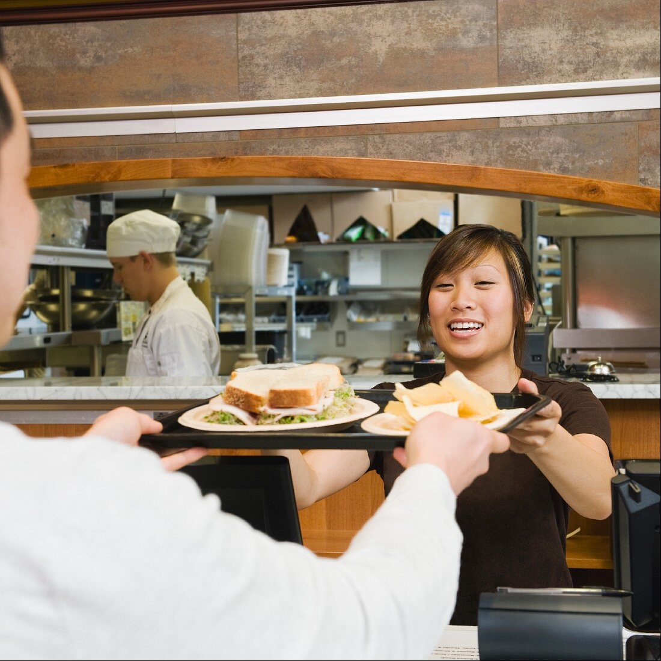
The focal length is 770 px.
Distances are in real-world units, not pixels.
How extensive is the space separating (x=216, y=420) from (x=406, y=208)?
5.96 meters

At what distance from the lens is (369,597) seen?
0.69m

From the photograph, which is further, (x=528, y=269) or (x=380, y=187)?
(x=380, y=187)

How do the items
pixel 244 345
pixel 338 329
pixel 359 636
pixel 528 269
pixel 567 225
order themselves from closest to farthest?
pixel 359 636 < pixel 528 269 < pixel 567 225 < pixel 244 345 < pixel 338 329

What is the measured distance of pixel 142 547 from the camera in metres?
0.59

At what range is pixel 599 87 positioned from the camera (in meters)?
3.06

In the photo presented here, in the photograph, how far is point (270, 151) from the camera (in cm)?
328

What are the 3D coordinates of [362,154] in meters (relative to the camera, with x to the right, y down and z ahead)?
(0.13, -0.73, 3.22)

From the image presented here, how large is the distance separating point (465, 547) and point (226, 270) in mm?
4642

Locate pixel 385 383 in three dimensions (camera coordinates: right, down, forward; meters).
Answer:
(0.14, 0.13, 1.91)

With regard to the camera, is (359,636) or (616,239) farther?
(616,239)

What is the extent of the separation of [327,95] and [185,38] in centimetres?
67

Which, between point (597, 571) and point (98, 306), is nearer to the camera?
point (597, 571)

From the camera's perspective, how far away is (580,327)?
4.95m

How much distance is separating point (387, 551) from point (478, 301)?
42.3 inches

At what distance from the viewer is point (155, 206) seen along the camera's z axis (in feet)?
28.4

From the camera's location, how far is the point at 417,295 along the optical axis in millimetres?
7105

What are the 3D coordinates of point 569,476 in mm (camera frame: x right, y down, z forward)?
(458, 280, 1477)

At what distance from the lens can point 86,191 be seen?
11.5 ft

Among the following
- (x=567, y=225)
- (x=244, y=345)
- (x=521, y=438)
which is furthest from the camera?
(x=244, y=345)

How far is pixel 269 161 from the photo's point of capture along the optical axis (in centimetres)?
321

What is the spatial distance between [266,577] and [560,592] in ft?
1.85

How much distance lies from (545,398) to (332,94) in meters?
2.29
